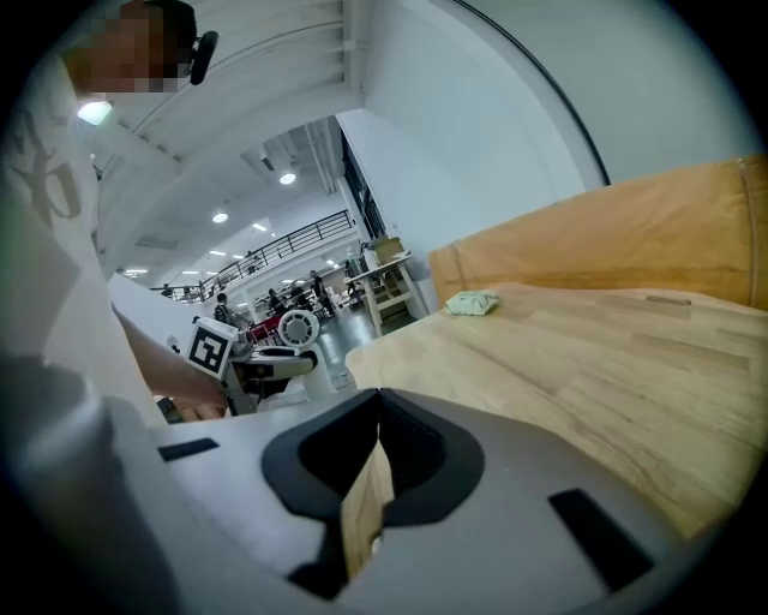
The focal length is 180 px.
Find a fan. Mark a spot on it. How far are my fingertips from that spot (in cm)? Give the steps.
Where the fingertips would meet: at (370, 388), depth: about 10.7 cm
Fan: at (298, 329), depth: about 25.9 cm
Forward = object depth - fingertip depth = 25.9 - 10.7 = 15.2 cm
Right of the fingertips: about -12.0 cm
Down from the fingertips: about -1.2 cm
Straight-line distance = sqrt(forward^2 + right^2 + down^2) = sqrt(15.2^2 + (-12.0)^2 + (-1.2)^2) = 19.4 cm
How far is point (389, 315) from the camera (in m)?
2.695
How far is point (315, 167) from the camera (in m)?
4.814
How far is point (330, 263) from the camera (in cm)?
555.4
